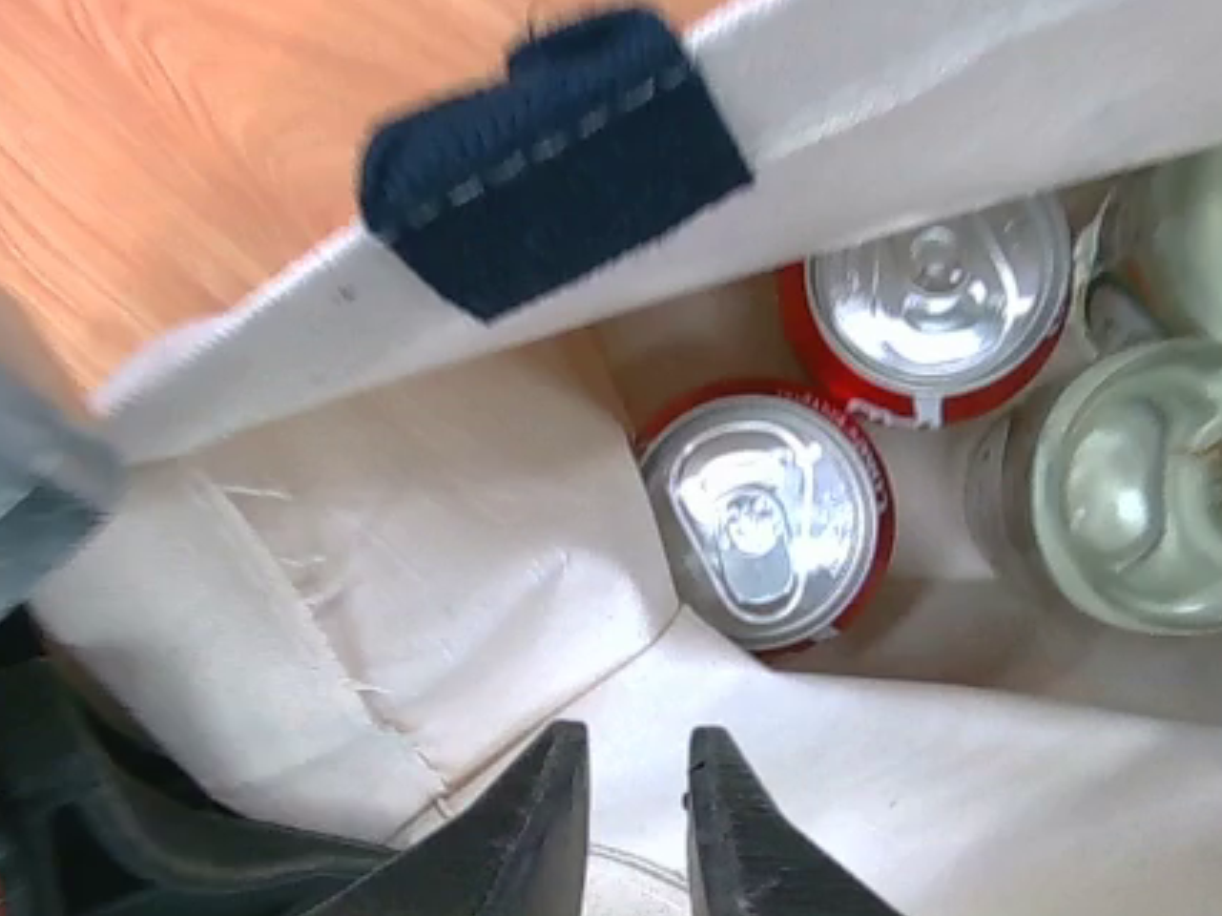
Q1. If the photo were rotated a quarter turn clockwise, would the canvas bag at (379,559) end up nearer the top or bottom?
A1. Top.

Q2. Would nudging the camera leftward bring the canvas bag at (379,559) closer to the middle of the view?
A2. Yes.

